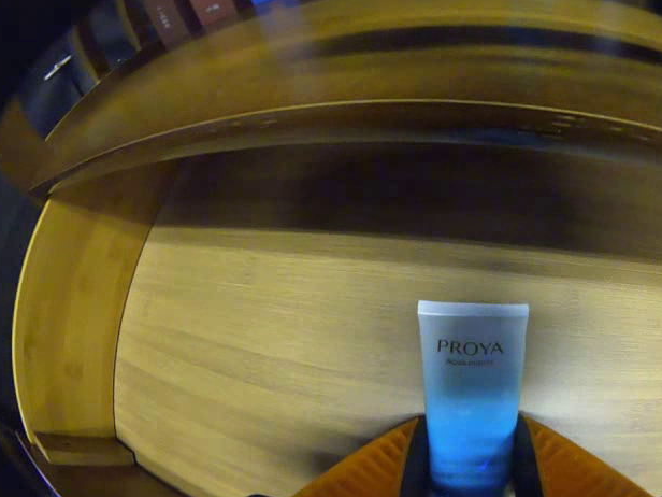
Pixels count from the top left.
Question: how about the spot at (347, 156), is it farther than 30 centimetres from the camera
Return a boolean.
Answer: false

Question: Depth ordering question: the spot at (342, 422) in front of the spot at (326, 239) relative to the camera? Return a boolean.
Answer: true

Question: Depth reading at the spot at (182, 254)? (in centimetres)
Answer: approximately 23.2 centimetres

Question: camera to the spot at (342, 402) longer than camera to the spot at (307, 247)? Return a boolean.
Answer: false

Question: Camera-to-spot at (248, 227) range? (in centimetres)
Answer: approximately 21.4 centimetres

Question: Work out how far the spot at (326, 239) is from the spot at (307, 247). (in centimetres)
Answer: approximately 1.1 centimetres

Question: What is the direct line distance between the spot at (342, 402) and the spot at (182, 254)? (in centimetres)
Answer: approximately 15.6 centimetres

